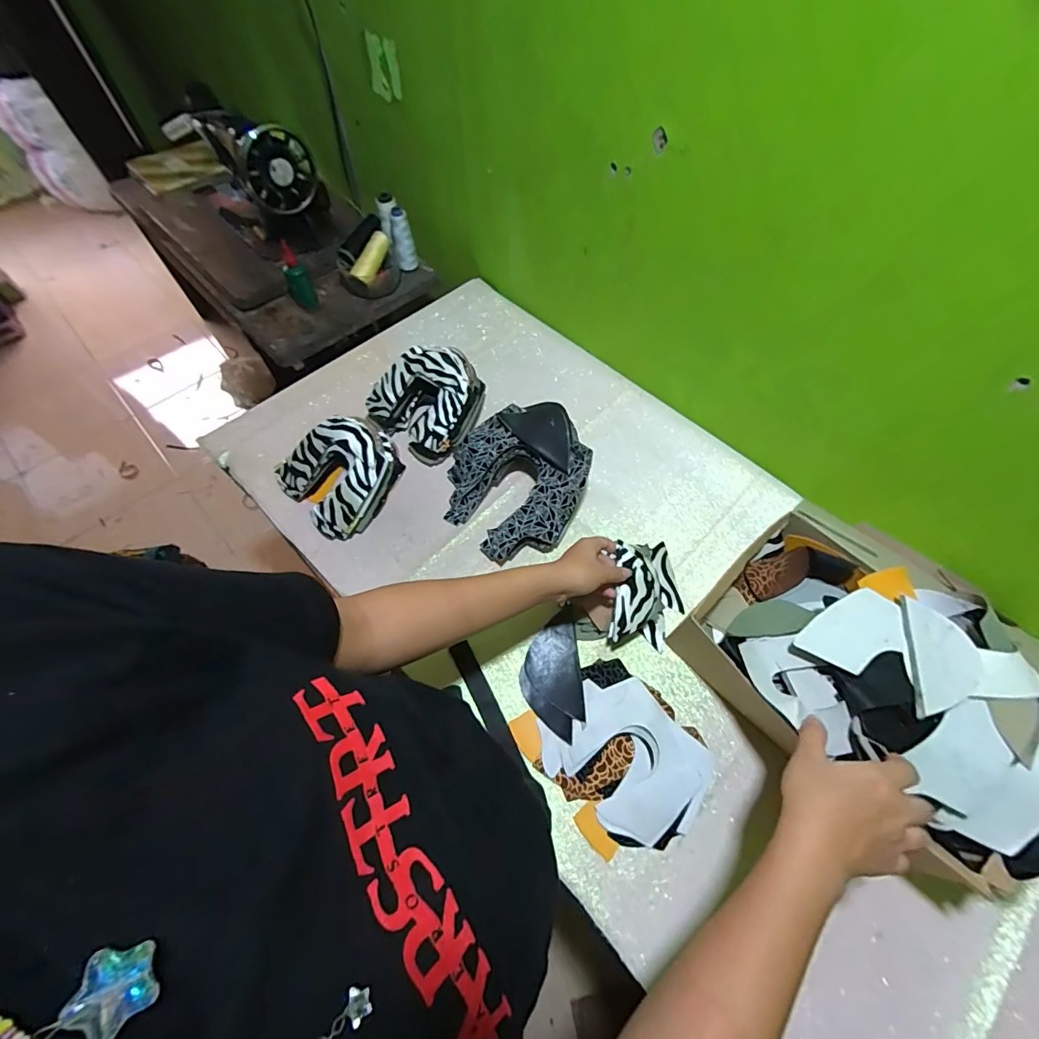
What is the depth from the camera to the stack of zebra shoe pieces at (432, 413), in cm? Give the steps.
Edge pixels: (459, 350), (390, 435)
Physical size across the view: about 17.9 cm
Apparent size = sqrt((459 - 390)^2 + (435 - 350)^2) = 109 px
Focal length: about 450 px
Distance = focal length * physical size / apparent size = 450 * 17.9 / 109 = 73.9 cm
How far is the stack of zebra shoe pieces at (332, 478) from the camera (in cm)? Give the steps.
Edge pixels: (387, 435), (313, 523)
Physical size across the view: about 17.2 cm
Apparent size = sqrt((387 - 313)^2 + (523 - 435)^2) = 115 px
Distance = focal length * physical size / apparent size = 450 * 17.2 / 115 = 67.3 cm
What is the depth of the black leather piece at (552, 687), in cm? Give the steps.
Edge pixels: (554, 619), (570, 744)
Physical size across the view: about 15.6 cm
Apparent size = sqrt((570 - 554)^2 + (744 - 619)^2) = 126 px
Distance = focal length * physical size / apparent size = 450 * 15.6 / 126 = 55.7 cm
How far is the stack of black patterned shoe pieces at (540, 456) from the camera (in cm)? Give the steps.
Edge pixels: (511, 405), (511, 560)
Physical size across the view: about 22.4 cm
Apparent size = 560 - 405 = 155 px
Distance = focal length * physical size / apparent size = 450 * 22.4 / 155 = 65.0 cm
